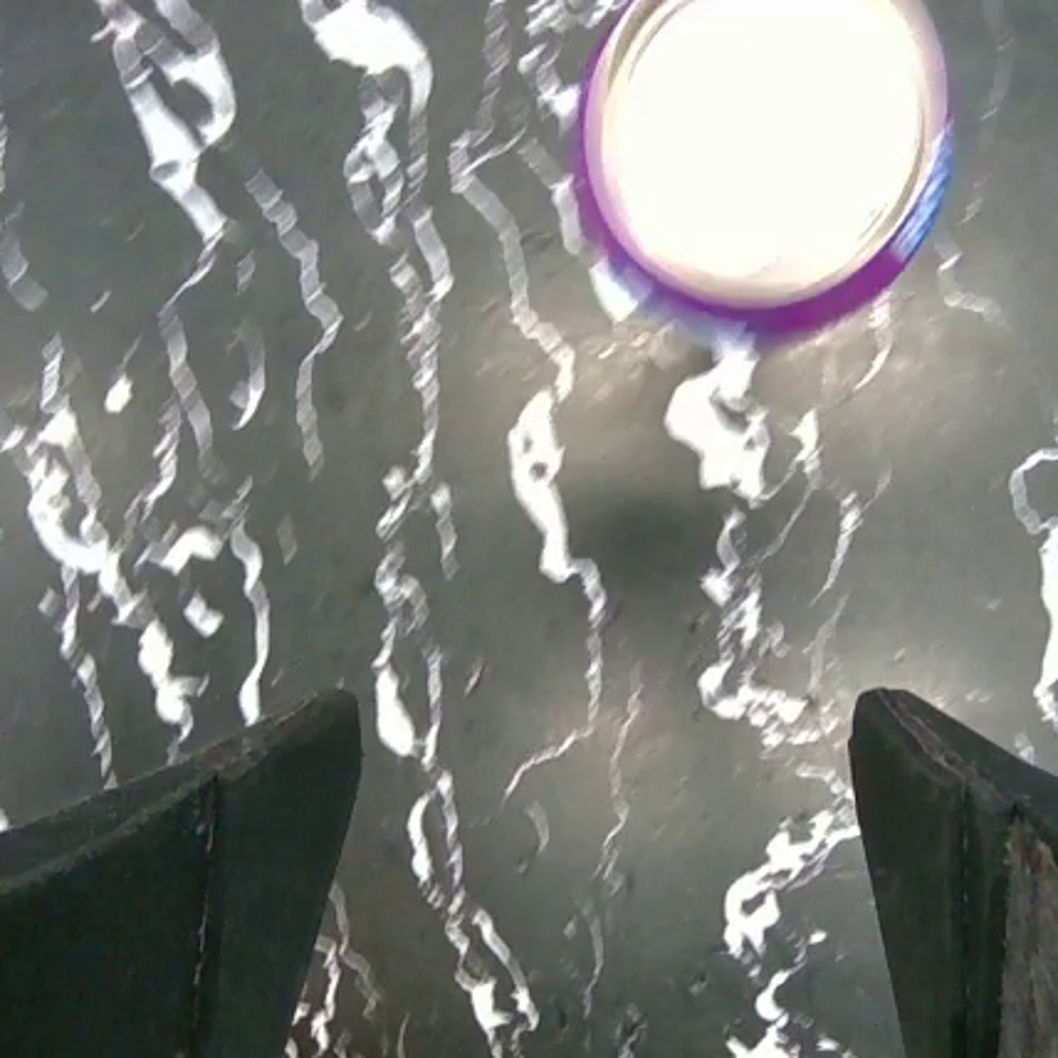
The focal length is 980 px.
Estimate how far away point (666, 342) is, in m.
0.27
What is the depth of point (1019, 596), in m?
0.28
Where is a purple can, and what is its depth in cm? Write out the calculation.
Pixel: (762, 149)
Edge pixels: (574, 169), (950, 169)
Size in pixels = 950 - 574 = 376 px
Actual size ≈ 6.2 cm
Distance from the camera = focal length × actual size / size in pixels = 980 × 6.2 / 376 = 16.2 cm
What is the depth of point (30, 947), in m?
0.07
